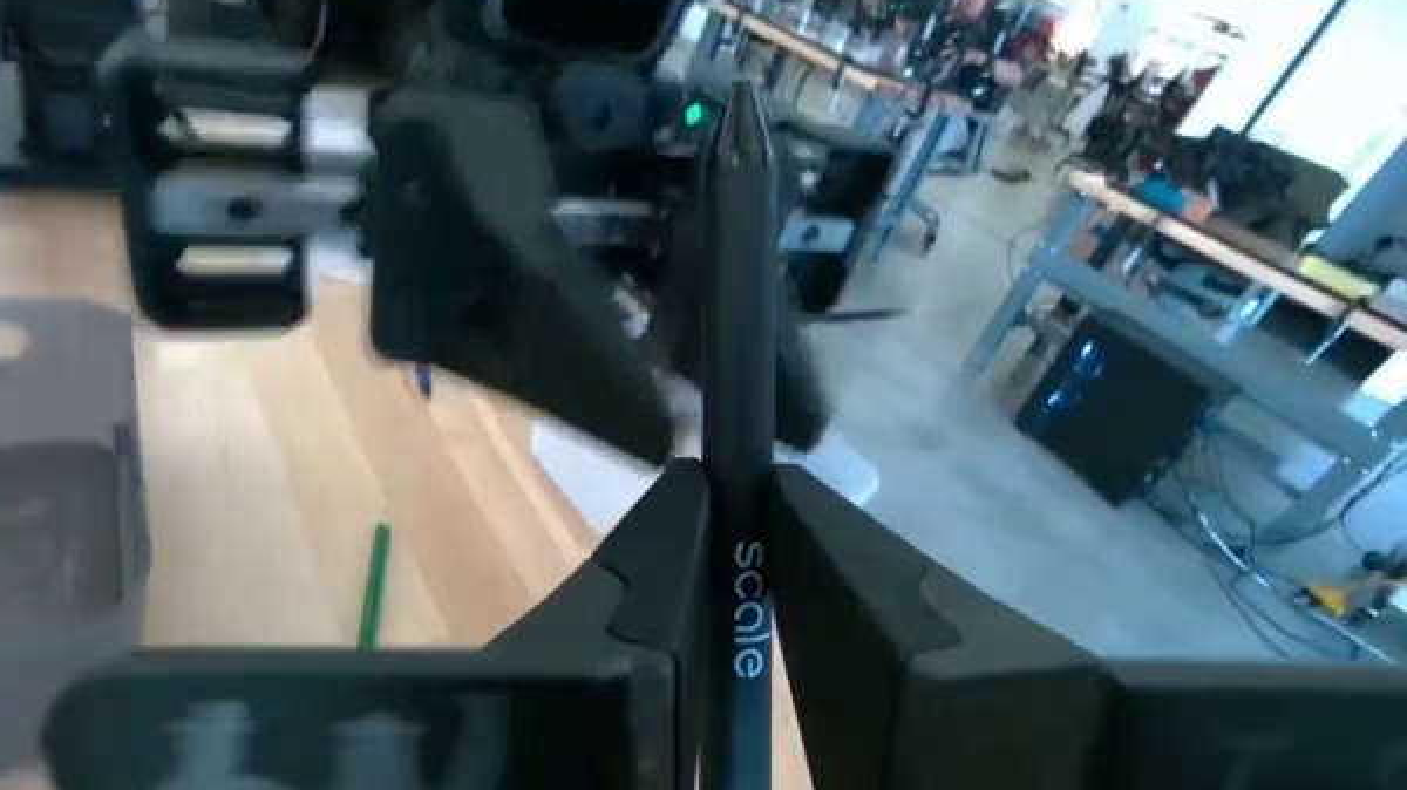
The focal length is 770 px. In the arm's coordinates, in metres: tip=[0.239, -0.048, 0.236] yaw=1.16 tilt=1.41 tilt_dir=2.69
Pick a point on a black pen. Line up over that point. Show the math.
Black pen: pixel (732, 319)
Where the gripper would land: (728, 514)
Offset right in the picture ≈ -0.008 m
Offset up in the picture ≈ 0.006 m
Picture right, in the arm's axes = (cos(yaw), sin(yaw)) = (cos(1.16), sin(1.16)) = (0.399, 0.917)
Picture up, in the arm's axes = (-sin(yaw), cos(yaw)) = (-0.917, 0.399)
Move = offset right × picture right + offset up × picture up = -0.008 × (0.399, 0.917) + 0.006 × (-0.917, 0.399) = (-0.009, -0.005) m
Goal = tip + move = (0.239, -0.048) + (-0.009, -0.005) = (0.230, -0.053) m
Distance to move = √((-0.009)² + (-0.005)²) = 0.010 m
Lined up before moving (within 0.02 m)? 0.010 < 0.02, so yes
